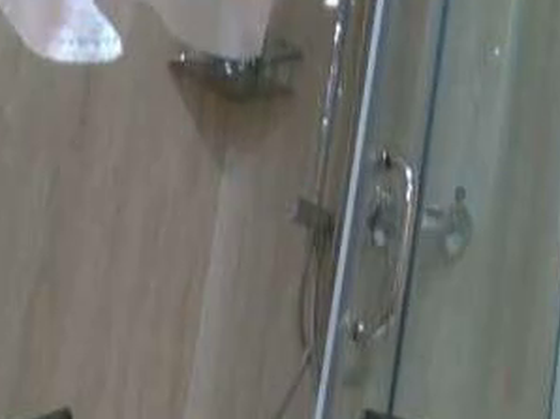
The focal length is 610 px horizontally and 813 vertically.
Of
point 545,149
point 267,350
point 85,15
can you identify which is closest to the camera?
point 85,15

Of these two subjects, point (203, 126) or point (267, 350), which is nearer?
point (267, 350)

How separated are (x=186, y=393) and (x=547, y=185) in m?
0.883

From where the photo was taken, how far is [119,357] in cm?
136.6

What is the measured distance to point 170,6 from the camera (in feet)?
1.799

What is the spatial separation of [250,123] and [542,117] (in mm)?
698

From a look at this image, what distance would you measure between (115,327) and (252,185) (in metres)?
0.410

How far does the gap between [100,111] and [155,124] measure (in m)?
0.141

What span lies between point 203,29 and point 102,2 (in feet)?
0.458

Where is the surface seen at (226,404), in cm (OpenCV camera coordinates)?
(-12.5, 33.4, 138.7)

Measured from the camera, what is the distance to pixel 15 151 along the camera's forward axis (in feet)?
3.940

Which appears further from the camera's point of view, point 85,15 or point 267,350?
point 267,350

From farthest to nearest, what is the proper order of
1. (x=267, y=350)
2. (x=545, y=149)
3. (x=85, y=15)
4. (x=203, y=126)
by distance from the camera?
1. (x=203, y=126)
2. (x=267, y=350)
3. (x=545, y=149)
4. (x=85, y=15)

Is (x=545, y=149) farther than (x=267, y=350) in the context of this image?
No

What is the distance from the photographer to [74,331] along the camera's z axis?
4.241ft

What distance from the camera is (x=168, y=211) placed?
144.9 cm

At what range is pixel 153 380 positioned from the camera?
4.672ft

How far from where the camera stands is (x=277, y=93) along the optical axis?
146.1 centimetres

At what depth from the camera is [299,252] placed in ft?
4.299

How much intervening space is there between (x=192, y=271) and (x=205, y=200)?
0.452 ft

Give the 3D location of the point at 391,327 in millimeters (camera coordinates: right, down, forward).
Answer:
(108, 89, 631)

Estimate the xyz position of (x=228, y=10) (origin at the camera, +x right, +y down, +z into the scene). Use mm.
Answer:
(-51, -142, 584)

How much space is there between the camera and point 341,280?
2.107ft
